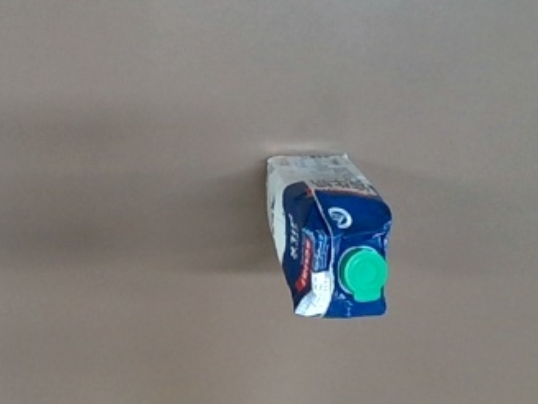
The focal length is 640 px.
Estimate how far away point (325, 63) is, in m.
0.58
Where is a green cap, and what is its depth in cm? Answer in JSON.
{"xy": [361, 268], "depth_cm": 41.7}
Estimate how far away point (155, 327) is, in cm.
66.3
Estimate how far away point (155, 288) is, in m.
0.65
